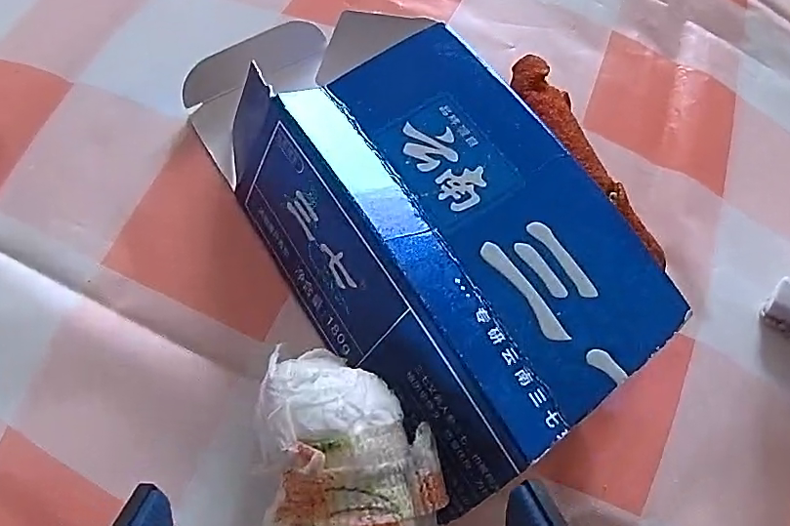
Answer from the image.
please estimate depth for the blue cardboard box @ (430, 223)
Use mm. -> Depth: 132 millimeters.
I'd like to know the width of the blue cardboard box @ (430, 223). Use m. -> Probably around 0.076 meters.
